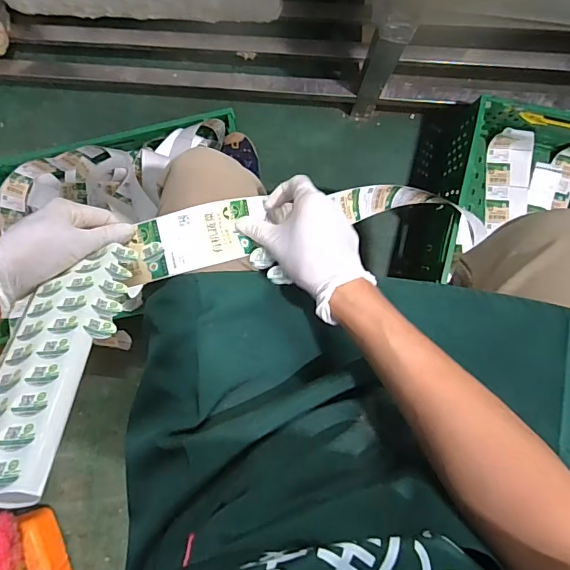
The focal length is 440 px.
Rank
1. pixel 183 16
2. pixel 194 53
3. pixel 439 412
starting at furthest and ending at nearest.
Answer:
pixel 194 53 → pixel 183 16 → pixel 439 412

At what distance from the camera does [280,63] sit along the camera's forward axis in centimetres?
112.2

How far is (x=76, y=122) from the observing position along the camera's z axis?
120.4cm

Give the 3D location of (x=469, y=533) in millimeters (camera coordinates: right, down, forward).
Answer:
(117, 157, 318)

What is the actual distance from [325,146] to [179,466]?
95.0 centimetres

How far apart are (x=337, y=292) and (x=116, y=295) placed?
18.0 centimetres

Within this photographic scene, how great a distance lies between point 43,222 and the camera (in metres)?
0.365

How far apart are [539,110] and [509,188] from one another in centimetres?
24.7

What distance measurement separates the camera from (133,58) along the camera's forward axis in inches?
43.98

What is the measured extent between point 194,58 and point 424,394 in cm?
108.8

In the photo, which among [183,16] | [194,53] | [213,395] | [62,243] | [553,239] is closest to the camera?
[62,243]

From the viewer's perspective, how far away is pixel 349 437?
0.405m

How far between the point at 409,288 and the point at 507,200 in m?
0.814

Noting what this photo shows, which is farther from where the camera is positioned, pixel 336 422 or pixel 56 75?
pixel 56 75

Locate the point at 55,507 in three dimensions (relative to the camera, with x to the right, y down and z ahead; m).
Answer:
(-0.583, 0.551, 1.176)

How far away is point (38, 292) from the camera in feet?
1.185

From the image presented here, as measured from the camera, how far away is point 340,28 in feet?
3.443

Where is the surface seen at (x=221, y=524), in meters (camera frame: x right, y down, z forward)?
(-0.052, 0.184, 0.373)

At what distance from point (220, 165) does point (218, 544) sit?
33.4 centimetres

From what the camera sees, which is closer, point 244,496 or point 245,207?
point 244,496

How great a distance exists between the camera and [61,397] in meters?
0.290

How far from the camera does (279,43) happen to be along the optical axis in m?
1.054

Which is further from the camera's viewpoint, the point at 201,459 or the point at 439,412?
the point at 201,459
